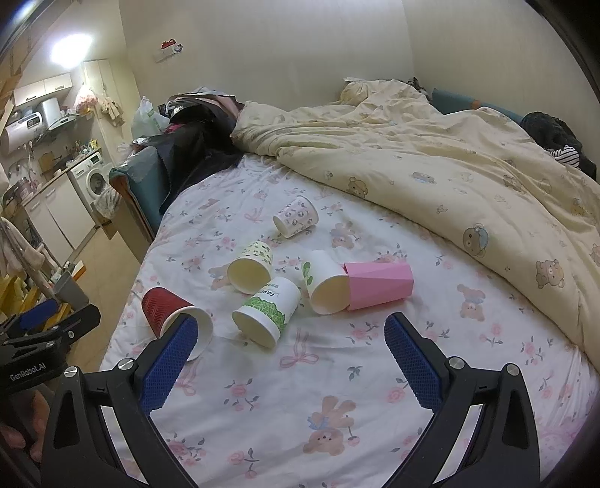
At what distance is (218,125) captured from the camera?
1010 millimetres

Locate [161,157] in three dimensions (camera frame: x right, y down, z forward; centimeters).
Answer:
(-39.8, -28.4, 59.5)

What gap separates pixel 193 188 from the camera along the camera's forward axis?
0.69m

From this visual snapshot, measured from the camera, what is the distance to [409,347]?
0.274 feet

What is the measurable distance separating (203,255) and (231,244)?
0.212ft

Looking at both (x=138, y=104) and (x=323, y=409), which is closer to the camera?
(x=323, y=409)

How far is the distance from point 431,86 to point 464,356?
1.65 meters

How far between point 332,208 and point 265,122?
2.396 feet

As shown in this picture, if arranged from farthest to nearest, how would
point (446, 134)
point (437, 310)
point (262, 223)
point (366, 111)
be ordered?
1. point (366, 111)
2. point (446, 134)
3. point (262, 223)
4. point (437, 310)

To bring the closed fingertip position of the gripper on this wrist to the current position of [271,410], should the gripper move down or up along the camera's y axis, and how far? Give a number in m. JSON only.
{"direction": "down", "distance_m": 0.154}

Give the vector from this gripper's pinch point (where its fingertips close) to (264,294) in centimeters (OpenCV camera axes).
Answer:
(-3.5, 2.1, 16.5)

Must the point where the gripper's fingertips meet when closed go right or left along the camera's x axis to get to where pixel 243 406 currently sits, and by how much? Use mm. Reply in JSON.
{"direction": "left", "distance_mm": 59}

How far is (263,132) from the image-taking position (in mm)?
835

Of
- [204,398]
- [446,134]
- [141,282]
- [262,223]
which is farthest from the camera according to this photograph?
[446,134]

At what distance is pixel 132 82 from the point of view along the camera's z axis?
2.13 meters

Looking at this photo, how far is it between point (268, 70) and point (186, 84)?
1.948 ft

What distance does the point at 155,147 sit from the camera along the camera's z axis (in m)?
0.59

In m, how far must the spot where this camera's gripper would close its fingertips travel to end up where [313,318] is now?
0.20

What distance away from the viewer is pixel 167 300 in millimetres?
293

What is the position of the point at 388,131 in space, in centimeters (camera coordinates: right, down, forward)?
(35.1, -42.4, 69.9)

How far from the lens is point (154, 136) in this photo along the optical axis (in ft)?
2.23

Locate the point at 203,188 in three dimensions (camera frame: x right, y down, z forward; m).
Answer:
(-0.281, -0.198, 0.693)

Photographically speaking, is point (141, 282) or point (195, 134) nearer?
point (141, 282)

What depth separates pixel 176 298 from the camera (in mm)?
301

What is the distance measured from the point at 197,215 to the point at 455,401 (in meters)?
0.62

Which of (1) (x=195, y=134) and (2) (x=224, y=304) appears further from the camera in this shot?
(1) (x=195, y=134)

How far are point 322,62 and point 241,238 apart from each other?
1.46 metres
